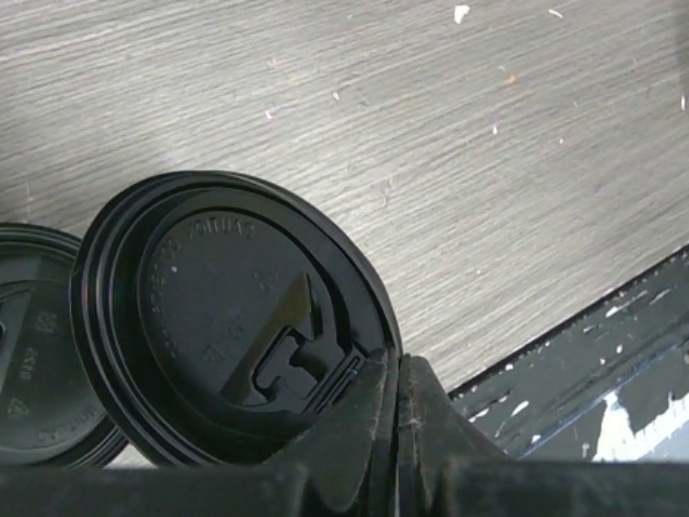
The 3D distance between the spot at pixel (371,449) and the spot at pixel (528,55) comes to 31.3 cm.
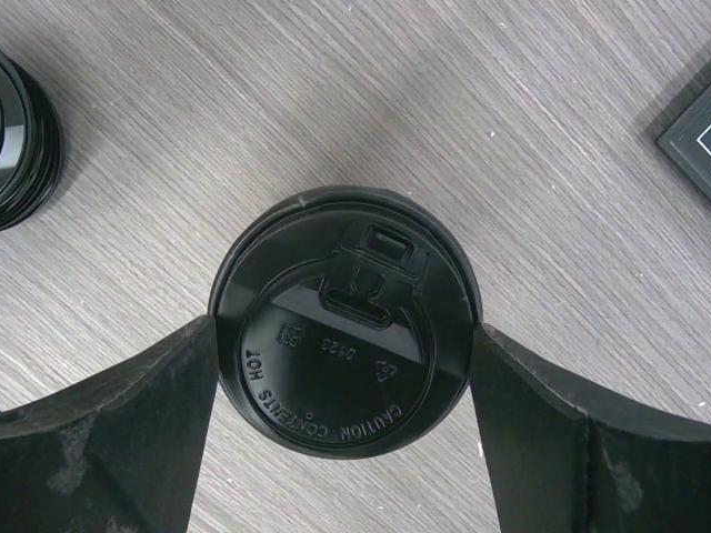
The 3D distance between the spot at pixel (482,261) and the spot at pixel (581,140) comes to 8.3 cm.
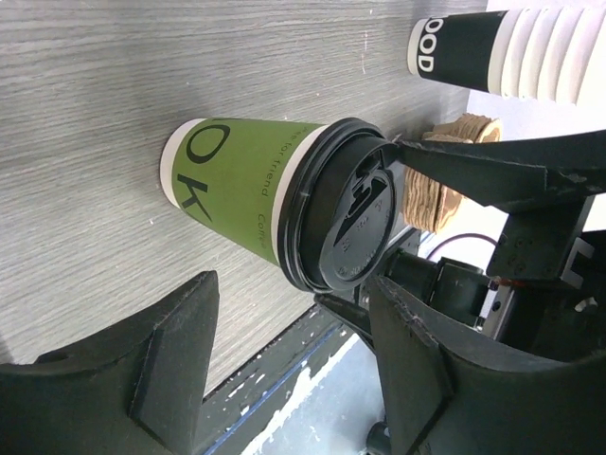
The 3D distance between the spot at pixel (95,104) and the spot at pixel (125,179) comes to 4.3 cm.
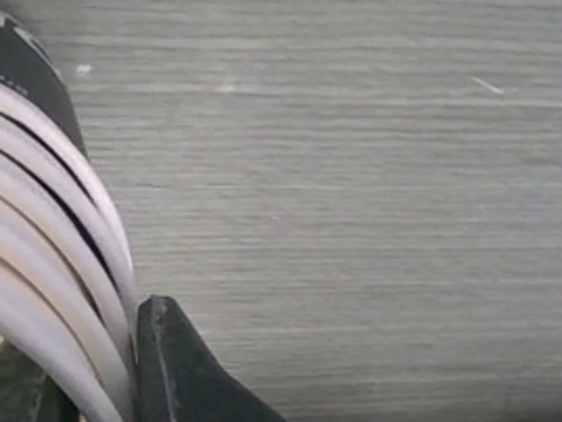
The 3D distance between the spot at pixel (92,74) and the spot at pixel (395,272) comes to 12.8 cm.
